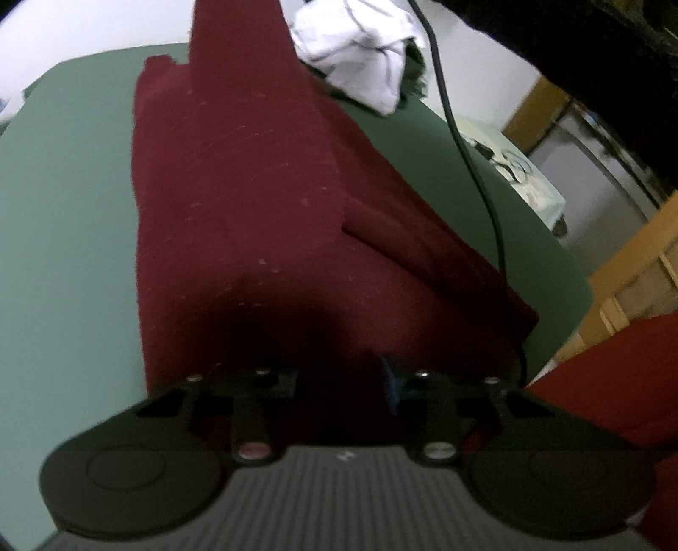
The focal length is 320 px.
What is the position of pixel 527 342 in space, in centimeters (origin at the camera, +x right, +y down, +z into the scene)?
(17.4, 5.9, 26.9)

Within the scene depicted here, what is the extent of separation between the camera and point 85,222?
176 millimetres

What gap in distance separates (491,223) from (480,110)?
1085mm

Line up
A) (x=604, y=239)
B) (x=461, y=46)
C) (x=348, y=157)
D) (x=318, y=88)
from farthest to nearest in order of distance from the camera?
1. (x=604, y=239)
2. (x=461, y=46)
3. (x=318, y=88)
4. (x=348, y=157)

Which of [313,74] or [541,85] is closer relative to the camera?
[313,74]

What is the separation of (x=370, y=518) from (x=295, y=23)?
67.8 centimetres

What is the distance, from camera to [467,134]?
3.246 feet

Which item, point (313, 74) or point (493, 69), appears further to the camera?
point (493, 69)

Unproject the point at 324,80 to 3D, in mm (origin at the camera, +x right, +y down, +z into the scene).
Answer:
(-42, -340, 454)

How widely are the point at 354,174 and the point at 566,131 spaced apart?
106.04 inches

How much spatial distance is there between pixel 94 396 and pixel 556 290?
47.6cm

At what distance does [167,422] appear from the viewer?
0.210ft

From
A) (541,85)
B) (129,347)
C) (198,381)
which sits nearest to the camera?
(198,381)

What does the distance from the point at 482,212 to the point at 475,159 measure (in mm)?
182

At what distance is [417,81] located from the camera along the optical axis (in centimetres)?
55.2

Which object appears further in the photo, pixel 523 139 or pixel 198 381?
pixel 523 139

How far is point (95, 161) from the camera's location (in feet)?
0.691

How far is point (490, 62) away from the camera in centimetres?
92.0

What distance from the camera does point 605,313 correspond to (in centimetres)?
128.8

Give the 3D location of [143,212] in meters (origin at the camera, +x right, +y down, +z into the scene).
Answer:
(-0.142, -0.048, 0.179)

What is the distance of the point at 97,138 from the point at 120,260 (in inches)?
7.32

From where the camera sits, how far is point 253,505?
1.71 inches

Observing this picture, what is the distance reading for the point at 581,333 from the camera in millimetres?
1381
